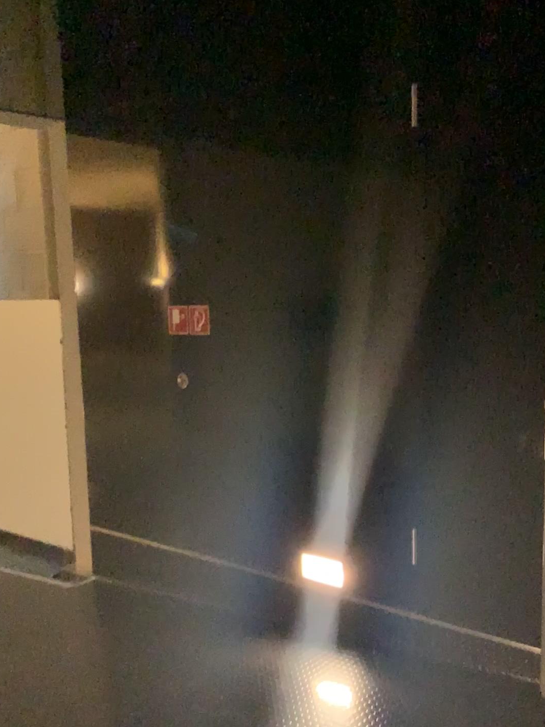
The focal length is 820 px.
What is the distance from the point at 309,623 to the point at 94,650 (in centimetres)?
104

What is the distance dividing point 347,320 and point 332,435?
0.55m

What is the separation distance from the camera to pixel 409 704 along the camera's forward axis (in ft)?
10.4

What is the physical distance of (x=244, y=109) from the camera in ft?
12.9

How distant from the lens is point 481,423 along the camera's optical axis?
3.31 m

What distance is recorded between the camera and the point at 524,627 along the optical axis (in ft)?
10.8

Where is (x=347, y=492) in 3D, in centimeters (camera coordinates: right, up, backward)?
(35, -60, -378)

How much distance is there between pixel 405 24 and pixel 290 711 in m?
2.81

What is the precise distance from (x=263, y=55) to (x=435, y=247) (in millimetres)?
1288

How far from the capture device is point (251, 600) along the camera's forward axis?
13.7ft

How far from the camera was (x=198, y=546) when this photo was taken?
14.6 ft

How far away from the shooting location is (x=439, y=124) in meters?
3.32

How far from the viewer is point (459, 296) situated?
10.9ft

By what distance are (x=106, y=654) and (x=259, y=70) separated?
2.84 meters

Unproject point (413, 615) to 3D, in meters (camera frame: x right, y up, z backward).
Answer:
(0.63, -1.12, -3.61)

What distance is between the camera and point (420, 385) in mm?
3475

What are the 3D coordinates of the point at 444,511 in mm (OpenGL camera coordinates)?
(729, -633, -3478)
